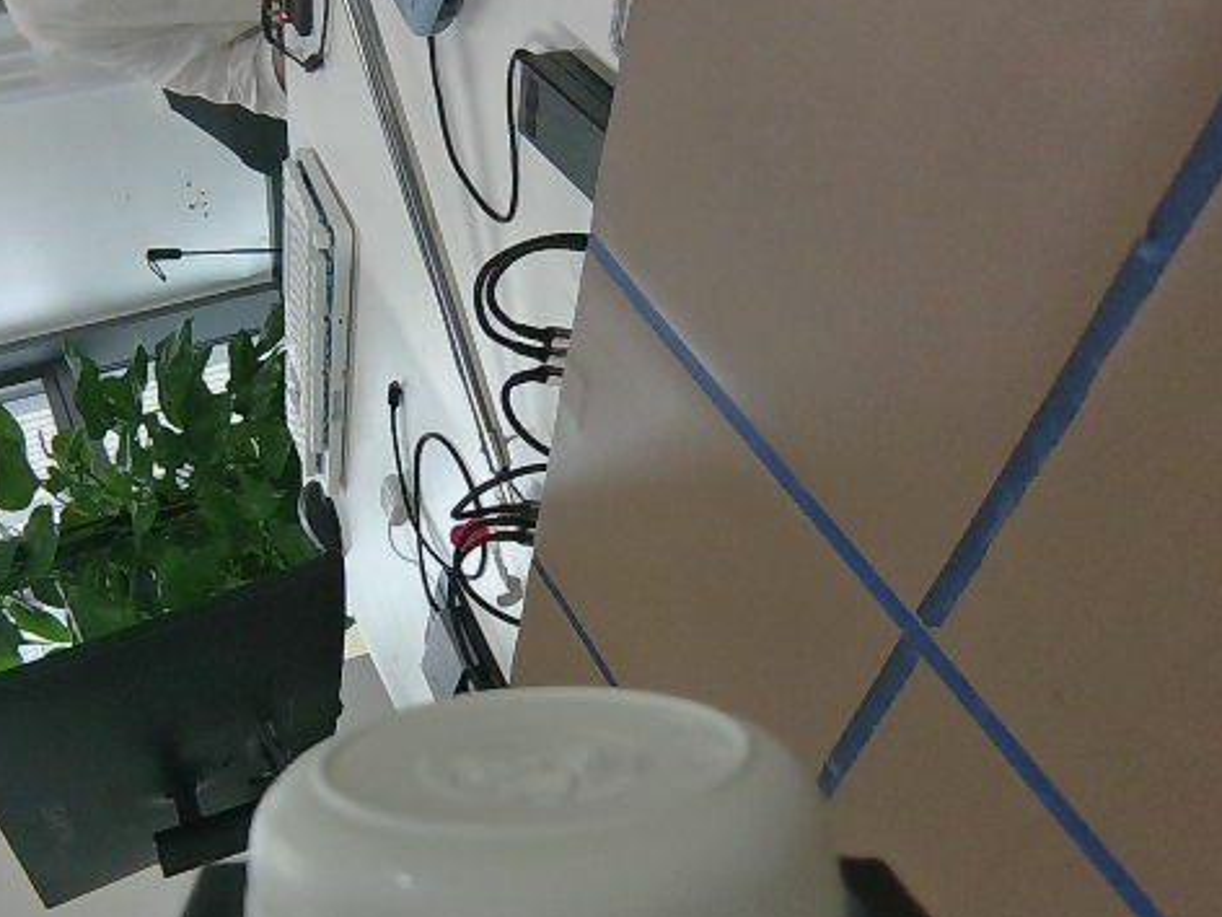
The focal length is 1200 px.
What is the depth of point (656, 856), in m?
0.108
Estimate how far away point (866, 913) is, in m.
0.133
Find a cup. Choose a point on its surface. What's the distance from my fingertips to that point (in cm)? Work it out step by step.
Where the fingertips would meet: pixel (536, 910), depth ≈ 16.0 cm
Cup: pixel (526, 892), depth ≈ 10.3 cm
Ahead = object depth − fingertip depth = 10.3 − 16.0 = -5.7 cm
Right of the fingertips ≈ -0.5 cm
Down from the fingertips ≈ -2.2 cm
Straight-line distance = √(ahead² + right² + down²) = √((-5.7)² + (-0.5)² + (-2.2)²) = 6.1 cm
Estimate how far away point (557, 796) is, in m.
0.120
